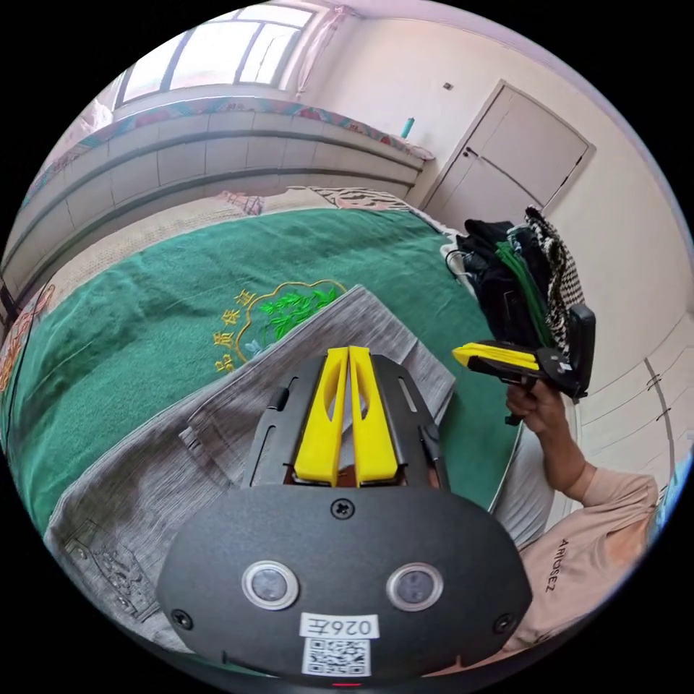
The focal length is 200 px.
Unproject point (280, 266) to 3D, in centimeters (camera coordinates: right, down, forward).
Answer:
(-14.5, -18.7, 40.2)

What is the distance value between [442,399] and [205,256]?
0.549m

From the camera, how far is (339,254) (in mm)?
493

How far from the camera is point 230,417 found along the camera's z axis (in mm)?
217

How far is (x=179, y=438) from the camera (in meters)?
0.182

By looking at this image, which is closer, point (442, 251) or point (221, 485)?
point (221, 485)

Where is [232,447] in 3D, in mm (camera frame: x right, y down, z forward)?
(-141, 115, 209)

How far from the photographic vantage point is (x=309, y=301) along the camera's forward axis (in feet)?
1.257

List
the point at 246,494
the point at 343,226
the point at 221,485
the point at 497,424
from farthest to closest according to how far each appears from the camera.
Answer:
the point at 343,226
the point at 497,424
the point at 221,485
the point at 246,494

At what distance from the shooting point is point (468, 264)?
63.8 centimetres

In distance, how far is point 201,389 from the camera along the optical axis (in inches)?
9.39

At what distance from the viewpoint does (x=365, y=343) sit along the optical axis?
0.342 m

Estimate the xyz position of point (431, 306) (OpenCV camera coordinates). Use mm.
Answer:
(221, -124, 512)

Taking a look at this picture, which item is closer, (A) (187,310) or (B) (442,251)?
(A) (187,310)

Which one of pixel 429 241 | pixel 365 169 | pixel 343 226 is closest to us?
pixel 343 226

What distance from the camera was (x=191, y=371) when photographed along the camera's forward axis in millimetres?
248

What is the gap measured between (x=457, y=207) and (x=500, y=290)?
88.69 inches

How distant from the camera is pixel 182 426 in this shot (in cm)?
18.7

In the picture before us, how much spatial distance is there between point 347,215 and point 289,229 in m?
0.246

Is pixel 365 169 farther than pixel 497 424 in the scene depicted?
Yes

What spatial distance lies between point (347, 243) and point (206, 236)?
0.367 meters

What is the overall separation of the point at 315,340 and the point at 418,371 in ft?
0.635

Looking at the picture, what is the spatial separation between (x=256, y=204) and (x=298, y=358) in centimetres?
59.3
